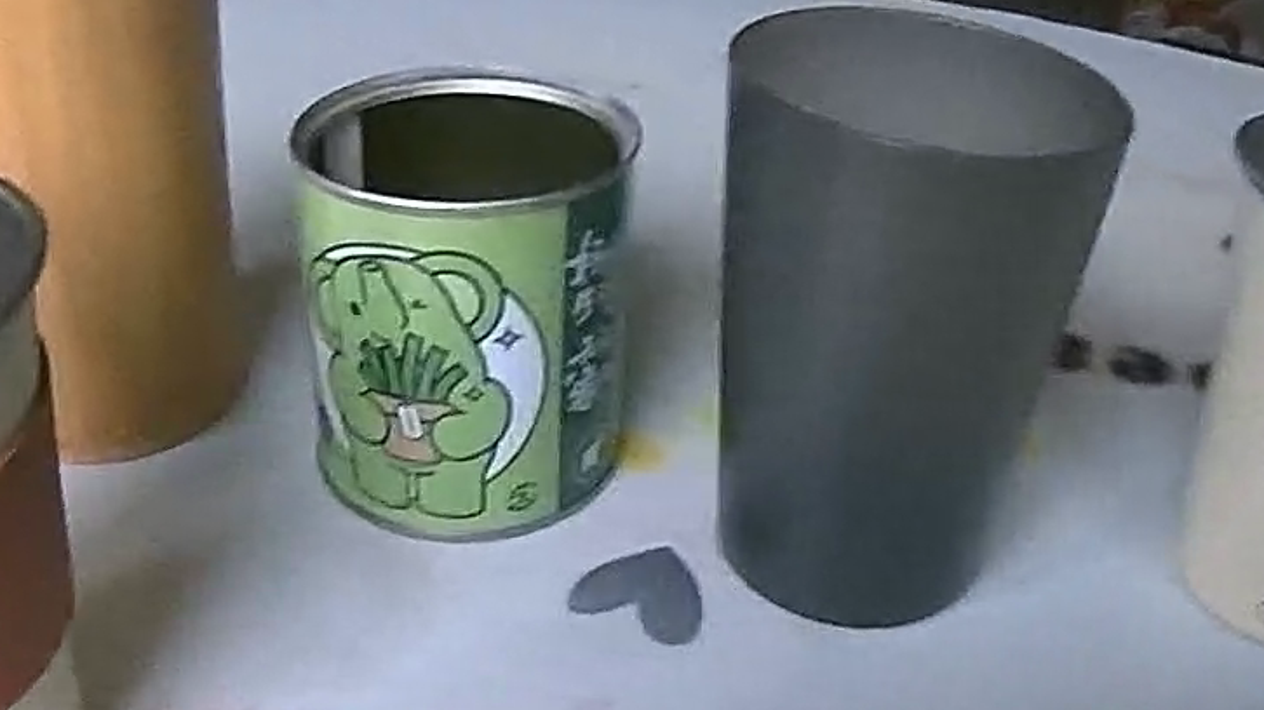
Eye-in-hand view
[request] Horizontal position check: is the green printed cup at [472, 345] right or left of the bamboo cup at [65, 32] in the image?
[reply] right
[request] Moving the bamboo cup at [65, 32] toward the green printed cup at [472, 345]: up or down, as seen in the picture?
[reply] down
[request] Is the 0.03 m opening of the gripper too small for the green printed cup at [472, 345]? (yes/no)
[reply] yes
